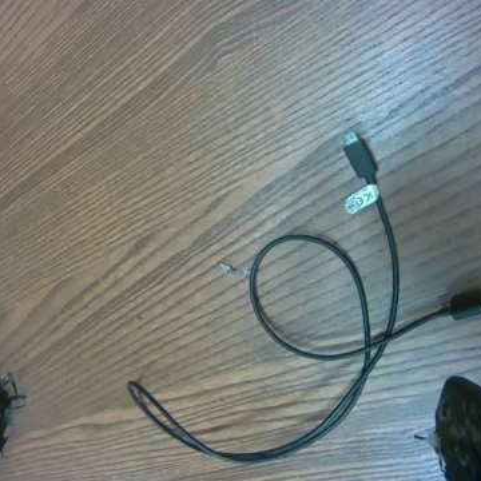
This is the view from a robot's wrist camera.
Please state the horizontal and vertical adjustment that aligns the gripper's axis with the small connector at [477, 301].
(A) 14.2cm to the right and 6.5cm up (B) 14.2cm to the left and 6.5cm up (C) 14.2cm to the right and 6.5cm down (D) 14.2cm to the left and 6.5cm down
(C) 14.2cm to the right and 6.5cm down
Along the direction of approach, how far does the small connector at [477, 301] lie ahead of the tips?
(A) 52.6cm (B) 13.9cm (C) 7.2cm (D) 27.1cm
(B) 13.9cm
